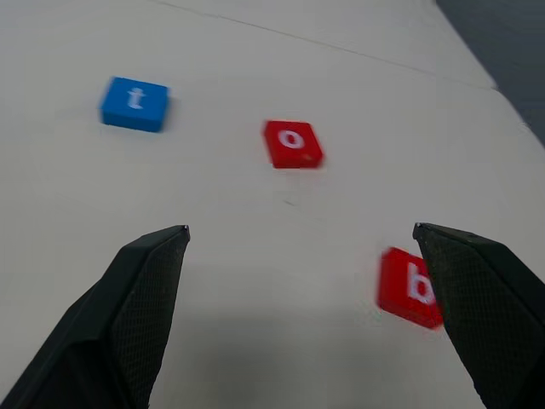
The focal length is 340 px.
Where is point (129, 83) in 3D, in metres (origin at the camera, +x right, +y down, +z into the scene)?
(-0.082, -0.071, 0.198)

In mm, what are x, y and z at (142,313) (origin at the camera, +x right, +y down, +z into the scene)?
(-25, 22, 68)

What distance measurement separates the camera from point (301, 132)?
22.2 centimetres

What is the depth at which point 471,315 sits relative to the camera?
2.99 inches

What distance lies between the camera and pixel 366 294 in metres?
0.175

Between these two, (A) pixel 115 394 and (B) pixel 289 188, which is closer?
(A) pixel 115 394

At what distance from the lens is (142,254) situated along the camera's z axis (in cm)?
7.4

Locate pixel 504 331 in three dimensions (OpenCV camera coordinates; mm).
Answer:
(47, 25, 65)

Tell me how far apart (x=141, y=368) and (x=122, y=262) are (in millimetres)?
22

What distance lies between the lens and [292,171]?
0.217 metres

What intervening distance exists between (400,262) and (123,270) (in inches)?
6.04

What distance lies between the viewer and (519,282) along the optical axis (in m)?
0.065

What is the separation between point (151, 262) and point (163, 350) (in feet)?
0.080

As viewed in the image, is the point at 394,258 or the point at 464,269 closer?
the point at 464,269

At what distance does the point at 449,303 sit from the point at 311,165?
143mm

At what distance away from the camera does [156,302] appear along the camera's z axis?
0.249ft

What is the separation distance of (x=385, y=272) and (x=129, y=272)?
0.147 meters

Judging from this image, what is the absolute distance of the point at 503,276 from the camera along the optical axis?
0.067 metres

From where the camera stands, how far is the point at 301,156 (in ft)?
0.687

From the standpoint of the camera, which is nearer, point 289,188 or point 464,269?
point 464,269
